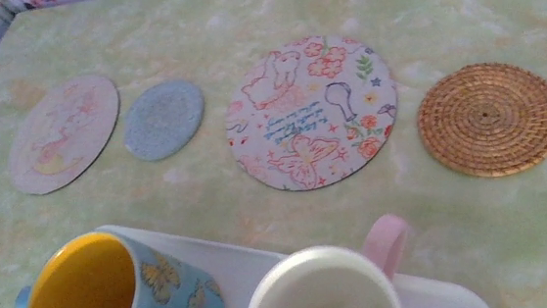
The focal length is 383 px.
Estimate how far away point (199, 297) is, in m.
0.278
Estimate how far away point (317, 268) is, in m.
0.218
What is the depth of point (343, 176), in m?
0.333
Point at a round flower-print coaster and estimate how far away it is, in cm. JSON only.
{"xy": [312, 113], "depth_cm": 37.3}
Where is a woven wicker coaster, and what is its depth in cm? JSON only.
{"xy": [491, 118], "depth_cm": 30.6}
